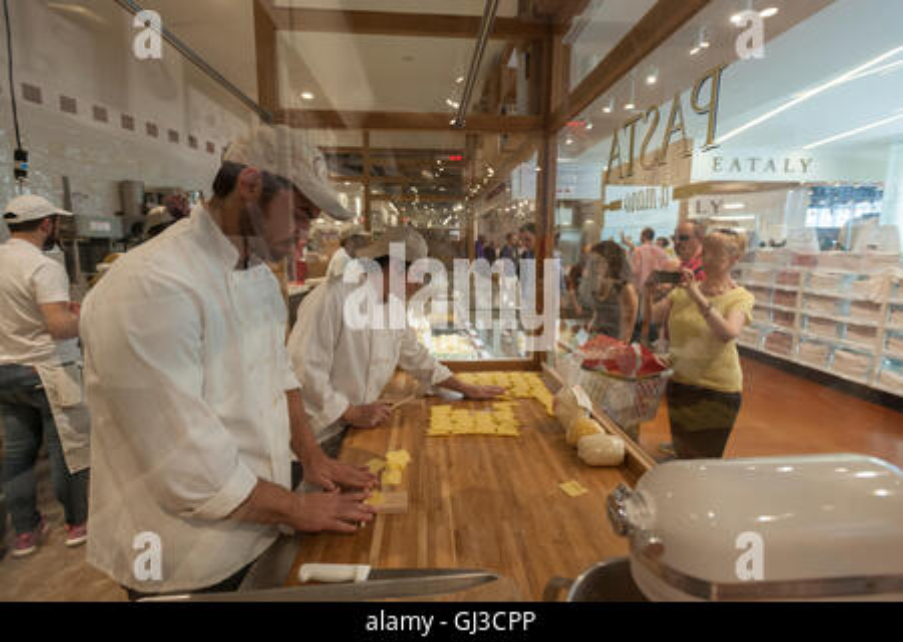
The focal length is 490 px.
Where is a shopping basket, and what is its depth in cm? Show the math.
Position in the image: (617, 392)
Opposite edges: (558, 368), (657, 406)
Span in the image = √((657 − 558)² + (406 − 368)²) = 106 px
Actual span ≈ 39.8 cm
Depth = focal length × actual span ÷ span in the image = 490 × 39.8 ÷ 106 = 184.0 cm
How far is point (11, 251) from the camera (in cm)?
113.7
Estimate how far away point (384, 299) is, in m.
2.227
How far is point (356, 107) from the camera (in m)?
2.312
